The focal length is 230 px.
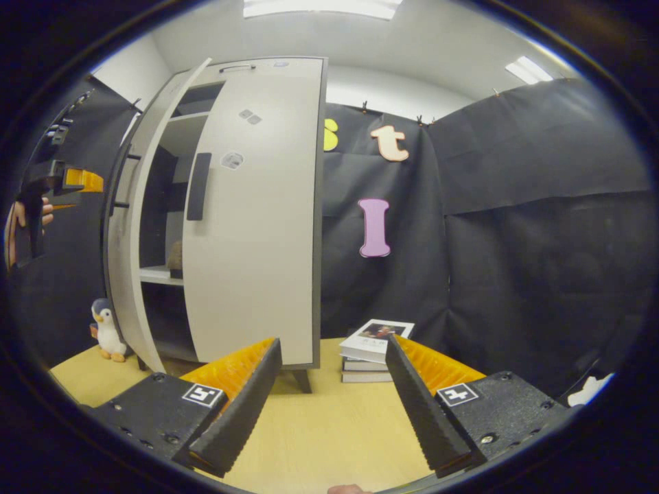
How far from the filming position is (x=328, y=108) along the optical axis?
958 mm

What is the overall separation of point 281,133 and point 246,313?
40.8cm

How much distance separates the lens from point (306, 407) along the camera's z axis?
15.18 inches

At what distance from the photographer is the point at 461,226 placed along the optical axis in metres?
0.91

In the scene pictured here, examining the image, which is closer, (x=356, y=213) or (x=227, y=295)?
(x=227, y=295)

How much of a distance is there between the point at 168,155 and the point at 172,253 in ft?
1.51

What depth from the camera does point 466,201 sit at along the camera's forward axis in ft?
2.88

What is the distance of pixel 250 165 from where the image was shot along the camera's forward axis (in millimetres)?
370

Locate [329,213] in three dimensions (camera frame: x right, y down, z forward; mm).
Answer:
(-1, -159, 916)

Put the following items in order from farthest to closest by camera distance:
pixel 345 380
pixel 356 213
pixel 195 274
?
pixel 356 213 > pixel 345 380 > pixel 195 274

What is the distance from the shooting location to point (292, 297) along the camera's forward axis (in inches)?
15.58

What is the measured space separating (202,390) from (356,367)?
64.0 centimetres

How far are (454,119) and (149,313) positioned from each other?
163.5 centimetres

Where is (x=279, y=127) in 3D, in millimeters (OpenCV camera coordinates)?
(-102, -281, 383)

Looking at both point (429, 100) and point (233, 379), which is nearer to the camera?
point (233, 379)

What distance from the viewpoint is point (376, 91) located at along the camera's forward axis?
3.616 feet

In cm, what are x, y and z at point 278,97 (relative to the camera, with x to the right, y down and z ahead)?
(-11.6, -38.9, 37.9)

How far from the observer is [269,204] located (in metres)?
0.38

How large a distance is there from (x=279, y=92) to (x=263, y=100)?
0.05 m

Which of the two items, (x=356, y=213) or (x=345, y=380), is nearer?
(x=345, y=380)

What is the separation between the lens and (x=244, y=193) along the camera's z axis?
0.37 metres

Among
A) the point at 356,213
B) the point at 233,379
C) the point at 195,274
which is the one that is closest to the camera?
the point at 233,379

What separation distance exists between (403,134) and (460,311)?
3.604 feet
